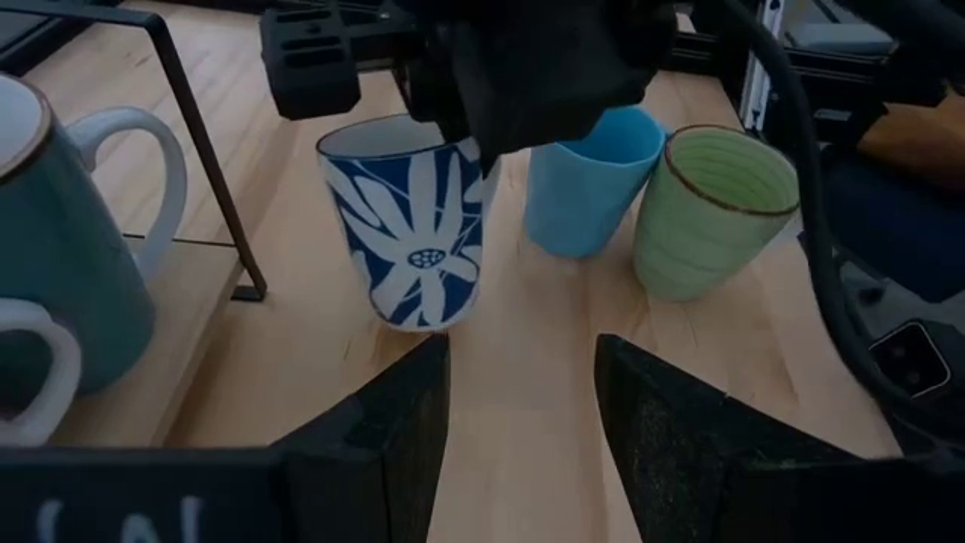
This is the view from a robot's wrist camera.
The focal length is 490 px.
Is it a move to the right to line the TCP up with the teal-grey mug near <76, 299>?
nope
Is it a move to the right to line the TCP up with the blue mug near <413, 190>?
nope
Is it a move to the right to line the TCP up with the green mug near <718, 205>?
yep
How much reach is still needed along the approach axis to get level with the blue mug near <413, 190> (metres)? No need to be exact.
about 0.13 m
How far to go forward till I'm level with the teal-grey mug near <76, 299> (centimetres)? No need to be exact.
about 8 cm
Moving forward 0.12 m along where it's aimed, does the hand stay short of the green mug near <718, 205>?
yep
